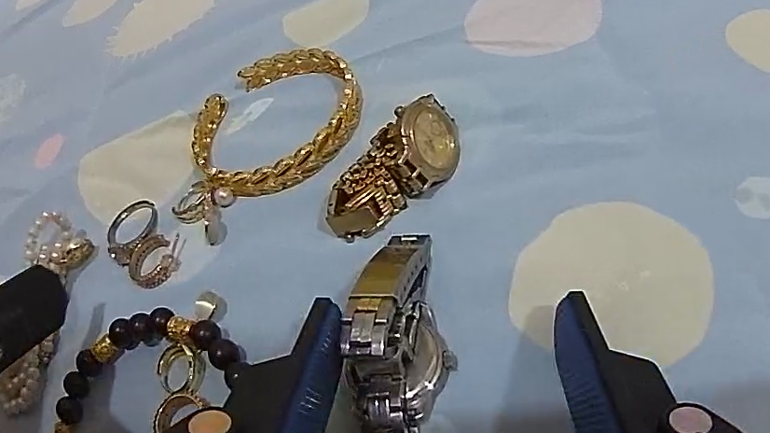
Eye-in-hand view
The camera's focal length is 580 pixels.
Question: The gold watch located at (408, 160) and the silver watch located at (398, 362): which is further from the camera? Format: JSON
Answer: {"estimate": "gold watch"}

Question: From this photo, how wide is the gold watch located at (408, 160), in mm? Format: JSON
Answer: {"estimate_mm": 19}

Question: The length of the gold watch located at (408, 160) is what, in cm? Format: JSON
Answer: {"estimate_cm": 4.6}

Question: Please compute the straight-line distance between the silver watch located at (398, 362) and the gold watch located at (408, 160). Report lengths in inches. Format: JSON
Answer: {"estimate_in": 2.1}

